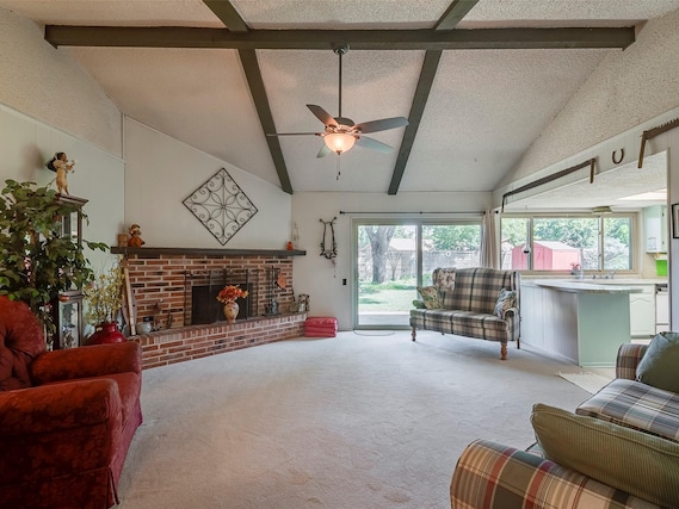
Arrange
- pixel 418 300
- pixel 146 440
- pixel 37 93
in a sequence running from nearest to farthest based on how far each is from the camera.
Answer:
pixel 146 440, pixel 37 93, pixel 418 300

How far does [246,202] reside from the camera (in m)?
5.21

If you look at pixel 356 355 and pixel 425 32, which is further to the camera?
pixel 356 355

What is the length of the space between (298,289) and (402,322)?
1.82 meters

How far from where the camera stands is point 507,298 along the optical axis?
434 cm

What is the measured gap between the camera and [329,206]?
230 inches

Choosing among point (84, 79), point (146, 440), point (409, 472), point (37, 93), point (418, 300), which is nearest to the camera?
point (409, 472)

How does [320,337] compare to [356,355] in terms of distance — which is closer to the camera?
[356,355]

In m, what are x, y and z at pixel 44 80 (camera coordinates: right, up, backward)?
(-2.53, 1.50, -3.03)

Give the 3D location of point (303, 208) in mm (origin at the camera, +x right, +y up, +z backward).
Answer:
(-594, 775, -5845)

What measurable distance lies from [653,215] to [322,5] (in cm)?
595

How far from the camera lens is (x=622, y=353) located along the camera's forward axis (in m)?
2.30

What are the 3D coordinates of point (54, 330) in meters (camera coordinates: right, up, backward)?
(-2.14, -0.57, -2.64)

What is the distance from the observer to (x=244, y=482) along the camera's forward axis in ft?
6.19

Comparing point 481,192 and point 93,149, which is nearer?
point 93,149

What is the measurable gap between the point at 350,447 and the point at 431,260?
4.09m

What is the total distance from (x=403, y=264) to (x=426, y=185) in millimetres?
1339

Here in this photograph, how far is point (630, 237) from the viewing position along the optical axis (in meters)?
5.74

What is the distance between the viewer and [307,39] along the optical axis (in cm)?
308

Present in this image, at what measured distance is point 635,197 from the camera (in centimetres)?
480

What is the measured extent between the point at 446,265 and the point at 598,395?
13.1ft

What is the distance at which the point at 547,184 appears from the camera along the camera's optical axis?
4.37 metres

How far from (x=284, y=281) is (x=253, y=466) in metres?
3.67
